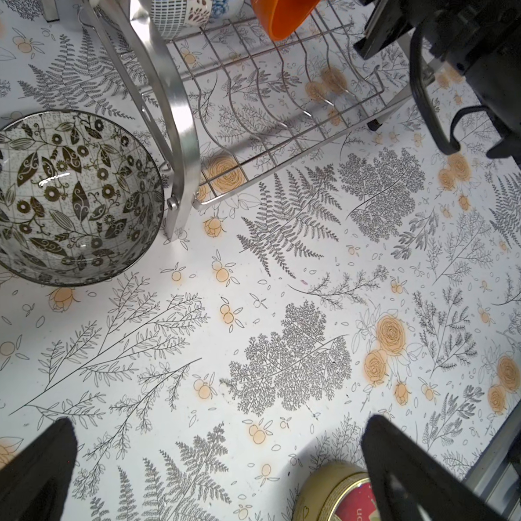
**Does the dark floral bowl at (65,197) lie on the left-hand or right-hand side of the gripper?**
Should be left.

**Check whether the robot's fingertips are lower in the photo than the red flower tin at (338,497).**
No.

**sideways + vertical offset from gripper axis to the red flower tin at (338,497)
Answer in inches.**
To line the gripper up with the red flower tin at (338,497) in its own frame, it should move 3.6in to the right and 6.3in down.

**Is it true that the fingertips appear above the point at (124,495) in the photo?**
Yes.

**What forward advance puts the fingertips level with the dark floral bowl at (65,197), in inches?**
6.8in ahead.

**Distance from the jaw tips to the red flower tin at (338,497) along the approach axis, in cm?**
The red flower tin at (338,497) is 6.1cm ahead.

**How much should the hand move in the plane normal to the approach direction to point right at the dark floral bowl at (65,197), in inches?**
The gripper should go 4.8in to the left and 0.9in up.

